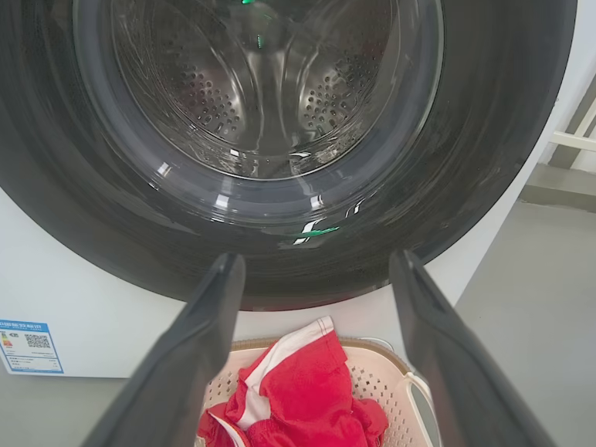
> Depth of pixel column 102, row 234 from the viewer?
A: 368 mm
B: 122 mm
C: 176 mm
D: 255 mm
A
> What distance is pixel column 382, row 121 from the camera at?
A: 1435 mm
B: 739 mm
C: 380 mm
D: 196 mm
C
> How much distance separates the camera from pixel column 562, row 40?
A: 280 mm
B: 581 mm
A
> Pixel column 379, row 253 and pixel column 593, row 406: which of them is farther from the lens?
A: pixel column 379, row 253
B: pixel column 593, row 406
B
